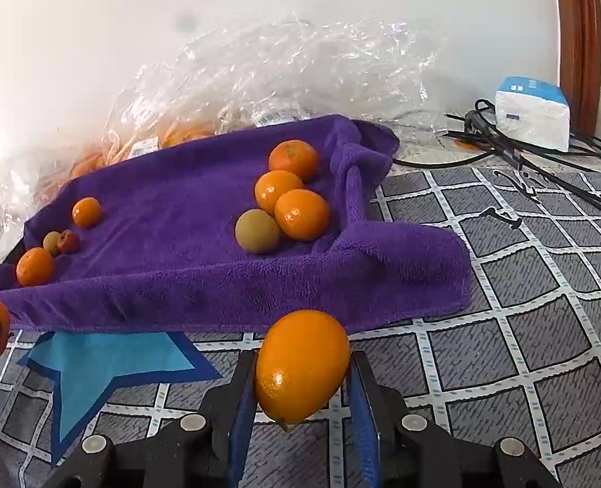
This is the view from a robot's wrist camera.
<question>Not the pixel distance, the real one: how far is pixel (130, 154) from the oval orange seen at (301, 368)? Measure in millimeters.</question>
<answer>402</answer>
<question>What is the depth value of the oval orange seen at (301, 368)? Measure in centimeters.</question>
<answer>9.7</answer>
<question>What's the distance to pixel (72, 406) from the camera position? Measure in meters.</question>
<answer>0.139</answer>
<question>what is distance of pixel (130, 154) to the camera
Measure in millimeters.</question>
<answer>388</answer>
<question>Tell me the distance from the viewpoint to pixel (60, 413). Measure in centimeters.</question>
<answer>13.4</answer>
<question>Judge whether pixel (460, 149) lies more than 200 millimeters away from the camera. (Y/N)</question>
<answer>Y.</answer>
